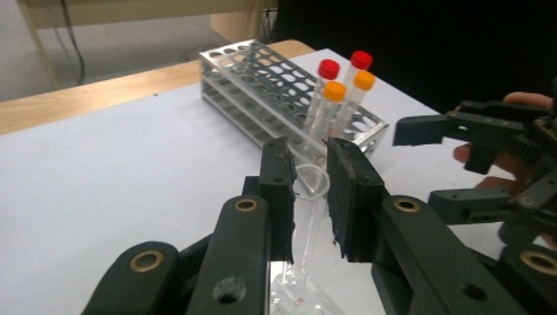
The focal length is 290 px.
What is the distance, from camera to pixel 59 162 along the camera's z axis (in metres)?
0.311

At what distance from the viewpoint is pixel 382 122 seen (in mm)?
332

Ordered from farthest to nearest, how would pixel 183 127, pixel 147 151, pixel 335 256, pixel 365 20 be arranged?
1. pixel 365 20
2. pixel 183 127
3. pixel 147 151
4. pixel 335 256

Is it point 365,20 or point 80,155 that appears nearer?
point 80,155

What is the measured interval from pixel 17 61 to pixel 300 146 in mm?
2062

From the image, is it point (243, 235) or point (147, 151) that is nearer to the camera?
point (243, 235)

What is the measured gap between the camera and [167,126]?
379 mm

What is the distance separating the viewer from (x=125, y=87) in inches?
17.99

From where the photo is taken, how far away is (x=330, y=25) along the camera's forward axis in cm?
136.3

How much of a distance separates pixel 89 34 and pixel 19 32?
38.9 centimetres

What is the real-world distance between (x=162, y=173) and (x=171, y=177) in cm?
1.2

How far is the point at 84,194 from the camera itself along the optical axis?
287 millimetres

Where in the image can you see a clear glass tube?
[309, 217]

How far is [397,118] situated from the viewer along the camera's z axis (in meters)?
0.483

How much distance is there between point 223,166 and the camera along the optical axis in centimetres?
34.5

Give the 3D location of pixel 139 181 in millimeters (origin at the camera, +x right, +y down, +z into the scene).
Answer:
(-151, 26, 309)

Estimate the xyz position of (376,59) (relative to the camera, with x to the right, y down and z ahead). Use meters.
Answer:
(0.424, -0.425, 1.233)

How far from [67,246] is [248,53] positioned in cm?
30.9
